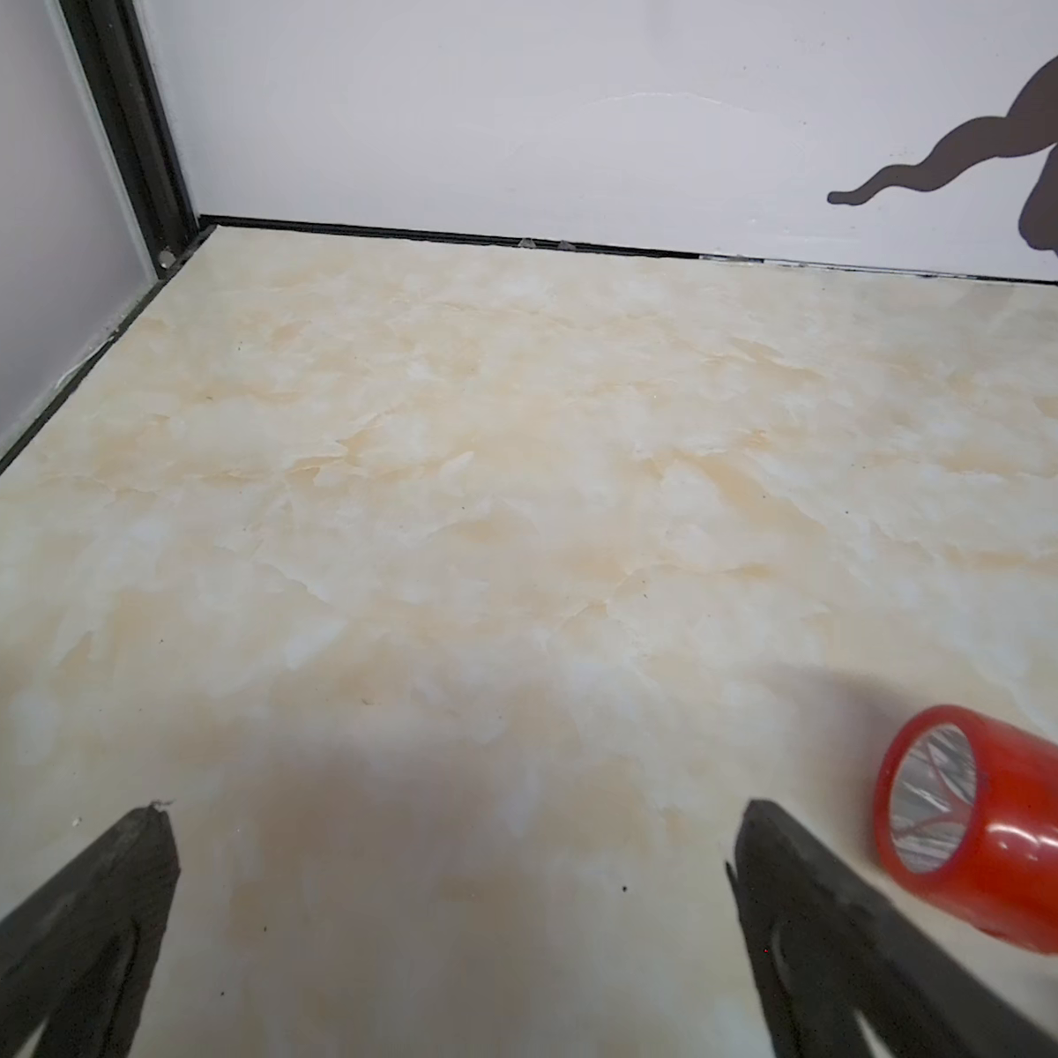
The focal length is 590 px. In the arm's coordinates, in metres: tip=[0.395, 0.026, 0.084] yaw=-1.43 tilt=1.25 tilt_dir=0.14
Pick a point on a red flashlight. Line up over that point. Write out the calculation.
Red flashlight: at (1005, 831)
Spot straight below the gripper: (442, 945)
Gap right in the picture ≈ 0.124 m
Gap up in the picture ≈ 0.013 m
Picture right, in the arm's axes = (cos(yaw), sin(yaw)) = (cos(-1.43), sin(-1.43)) = (0.140, -0.990)
Picture up, in the arm's axes = (-sin(yaw), cos(yaw)) = (0.990, 0.140)
Move = gap right × picture right + gap up × picture up = 0.124 × (0.140, -0.990) + 0.013 × (0.990, 0.140) = (0.030, -0.121) m
Target = tip + move = (0.395, 0.026) + (0.030, -0.121) = (0.425, -0.095) m
Distance to move = √(0.030² + (-0.121)²) = 0.125 m
Lined up already (within 0.02 m)? 0.125 ≥ 0.02, so no
